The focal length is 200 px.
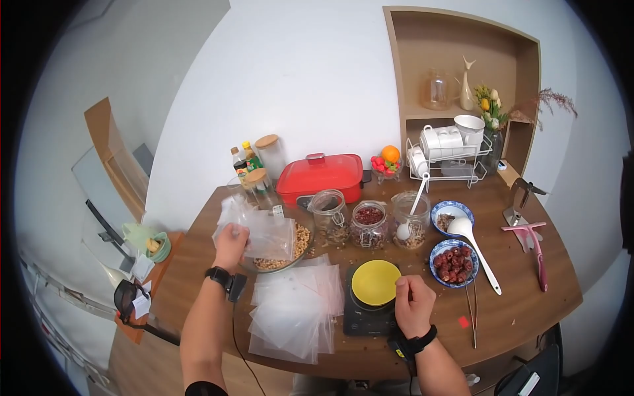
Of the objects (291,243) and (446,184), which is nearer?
(291,243)

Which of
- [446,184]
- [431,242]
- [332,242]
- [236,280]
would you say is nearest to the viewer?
[236,280]

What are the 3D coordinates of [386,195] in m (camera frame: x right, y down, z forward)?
(0.229, -0.025, 0.754)

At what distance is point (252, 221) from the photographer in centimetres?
66.3

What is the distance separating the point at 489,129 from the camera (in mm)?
558

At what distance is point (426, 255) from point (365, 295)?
0.23m

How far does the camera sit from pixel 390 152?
2.398 ft

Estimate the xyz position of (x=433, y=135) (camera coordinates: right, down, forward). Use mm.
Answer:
(357, -220, 587)

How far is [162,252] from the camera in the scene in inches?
43.29

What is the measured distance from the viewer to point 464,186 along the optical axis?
671mm

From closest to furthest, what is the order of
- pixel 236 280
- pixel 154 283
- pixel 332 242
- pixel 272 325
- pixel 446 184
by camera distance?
1. pixel 236 280
2. pixel 272 325
3. pixel 332 242
4. pixel 446 184
5. pixel 154 283

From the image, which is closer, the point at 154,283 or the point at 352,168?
the point at 352,168

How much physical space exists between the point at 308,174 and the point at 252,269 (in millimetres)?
388

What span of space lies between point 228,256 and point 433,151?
0.67m

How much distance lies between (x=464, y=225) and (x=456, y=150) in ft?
0.86

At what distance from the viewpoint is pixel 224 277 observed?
1.261 feet

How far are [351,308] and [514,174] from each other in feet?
2.89

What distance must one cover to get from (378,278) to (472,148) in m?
0.55

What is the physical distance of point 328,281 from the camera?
18.88 inches

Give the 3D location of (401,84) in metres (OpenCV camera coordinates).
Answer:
(0.281, -0.443, 0.636)

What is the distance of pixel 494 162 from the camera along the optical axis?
0.62 meters

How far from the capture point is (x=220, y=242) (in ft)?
1.45
